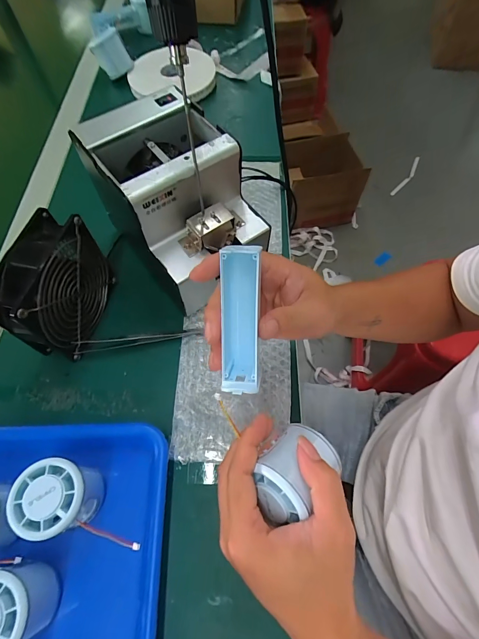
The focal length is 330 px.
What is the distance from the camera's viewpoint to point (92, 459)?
12.79 inches

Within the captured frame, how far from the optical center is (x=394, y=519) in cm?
31.1

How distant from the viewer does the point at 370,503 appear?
36.7 cm

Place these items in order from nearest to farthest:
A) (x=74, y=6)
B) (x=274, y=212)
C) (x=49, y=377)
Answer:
(x=49, y=377) < (x=274, y=212) < (x=74, y=6)

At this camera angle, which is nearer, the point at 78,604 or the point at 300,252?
the point at 78,604

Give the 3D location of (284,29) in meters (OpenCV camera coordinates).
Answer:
(0.161, -1.027, 1.165)

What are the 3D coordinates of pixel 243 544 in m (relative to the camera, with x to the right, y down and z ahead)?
(0.003, 0.139, 0.204)

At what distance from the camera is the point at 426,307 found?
369mm

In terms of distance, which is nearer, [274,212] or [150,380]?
[150,380]

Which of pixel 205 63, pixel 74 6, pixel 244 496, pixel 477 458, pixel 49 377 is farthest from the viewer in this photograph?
pixel 74 6

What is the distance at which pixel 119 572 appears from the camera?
0.987 ft

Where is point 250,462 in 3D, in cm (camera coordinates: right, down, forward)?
(0.7, 10.0, 23.1)

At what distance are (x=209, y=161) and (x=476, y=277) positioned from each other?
0.948 feet

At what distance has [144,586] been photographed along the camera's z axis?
0.955 feet

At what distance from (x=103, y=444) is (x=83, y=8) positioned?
143.8 centimetres

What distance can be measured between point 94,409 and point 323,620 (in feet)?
0.884

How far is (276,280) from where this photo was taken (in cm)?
26.4

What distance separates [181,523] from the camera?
0.309 m

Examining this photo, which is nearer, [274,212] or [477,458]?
[477,458]

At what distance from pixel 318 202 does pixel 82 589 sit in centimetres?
126.8

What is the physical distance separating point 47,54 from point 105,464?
56.68 inches

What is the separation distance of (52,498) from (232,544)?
154mm

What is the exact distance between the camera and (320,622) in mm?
196
